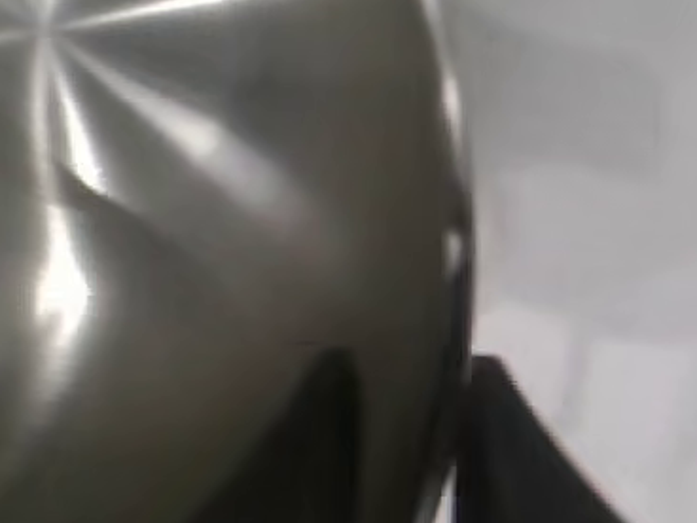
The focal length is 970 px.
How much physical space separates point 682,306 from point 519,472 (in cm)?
12.8

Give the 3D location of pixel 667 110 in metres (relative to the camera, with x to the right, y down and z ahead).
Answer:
(0.065, -0.031, 0.193)

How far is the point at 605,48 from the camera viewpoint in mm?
193

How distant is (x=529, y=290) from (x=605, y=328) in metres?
0.019

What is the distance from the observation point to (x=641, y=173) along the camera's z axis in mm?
200

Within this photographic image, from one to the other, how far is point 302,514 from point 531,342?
14.6 cm

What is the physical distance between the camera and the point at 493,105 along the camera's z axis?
206mm

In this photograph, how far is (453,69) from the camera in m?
0.205

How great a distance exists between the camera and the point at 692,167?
0.196 meters

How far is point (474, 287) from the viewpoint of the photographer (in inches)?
8.87

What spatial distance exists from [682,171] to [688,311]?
32mm

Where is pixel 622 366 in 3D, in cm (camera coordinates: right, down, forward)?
(6.2, 2.4, 21.9)

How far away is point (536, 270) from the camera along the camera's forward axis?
218 millimetres

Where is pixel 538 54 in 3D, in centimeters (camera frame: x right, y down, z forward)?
(4.0, -4.3, 19.8)

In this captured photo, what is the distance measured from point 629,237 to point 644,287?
1.2 cm

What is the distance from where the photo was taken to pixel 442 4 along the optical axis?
201mm

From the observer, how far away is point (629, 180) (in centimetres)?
20.2
